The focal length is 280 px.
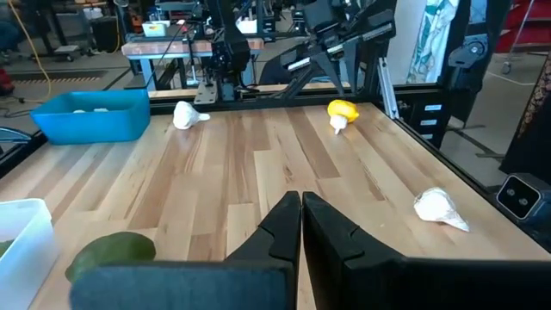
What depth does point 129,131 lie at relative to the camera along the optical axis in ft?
1.722

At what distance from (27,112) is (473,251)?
3.513 m

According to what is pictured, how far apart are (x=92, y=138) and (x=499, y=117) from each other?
3118 millimetres

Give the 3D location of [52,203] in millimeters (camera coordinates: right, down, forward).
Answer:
(-311, 64, 383)

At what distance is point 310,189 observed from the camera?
15.97 inches

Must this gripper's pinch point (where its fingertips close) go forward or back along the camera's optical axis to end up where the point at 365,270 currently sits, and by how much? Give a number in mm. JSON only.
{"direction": "back", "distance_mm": 61}

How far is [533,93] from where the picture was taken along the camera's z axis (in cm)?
164.0

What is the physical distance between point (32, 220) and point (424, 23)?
309.0cm

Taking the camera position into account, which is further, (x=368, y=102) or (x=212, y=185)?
(x=368, y=102)

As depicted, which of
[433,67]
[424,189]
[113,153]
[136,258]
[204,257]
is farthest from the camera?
[433,67]

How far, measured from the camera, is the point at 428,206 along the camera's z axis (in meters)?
0.333

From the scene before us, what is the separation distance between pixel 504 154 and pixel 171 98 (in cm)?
223.3

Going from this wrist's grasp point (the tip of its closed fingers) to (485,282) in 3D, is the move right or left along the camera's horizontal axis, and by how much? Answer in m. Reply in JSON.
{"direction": "right", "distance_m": 0.017}

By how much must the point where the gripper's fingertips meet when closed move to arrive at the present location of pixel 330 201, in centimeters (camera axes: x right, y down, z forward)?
(6.2, 4.1, 27.3)

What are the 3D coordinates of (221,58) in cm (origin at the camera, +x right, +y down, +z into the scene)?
(-12.4, -21.9, 62.0)

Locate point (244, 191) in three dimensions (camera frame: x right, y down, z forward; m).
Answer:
(-0.046, 0.049, 0.401)

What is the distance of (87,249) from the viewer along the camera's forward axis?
263 millimetres

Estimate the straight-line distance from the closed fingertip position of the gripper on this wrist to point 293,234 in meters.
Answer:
0.041

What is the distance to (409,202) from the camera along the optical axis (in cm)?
37.7

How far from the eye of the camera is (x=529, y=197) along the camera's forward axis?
32.7 centimetres

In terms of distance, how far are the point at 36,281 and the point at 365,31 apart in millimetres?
510

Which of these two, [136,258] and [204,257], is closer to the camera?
[136,258]

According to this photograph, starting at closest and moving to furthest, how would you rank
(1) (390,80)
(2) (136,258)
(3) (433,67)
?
(2) (136,258), (1) (390,80), (3) (433,67)

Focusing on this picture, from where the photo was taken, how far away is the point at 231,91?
660mm

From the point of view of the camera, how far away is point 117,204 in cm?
38.0

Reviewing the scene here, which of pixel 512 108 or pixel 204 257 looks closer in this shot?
pixel 204 257

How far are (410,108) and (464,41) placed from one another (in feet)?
0.625
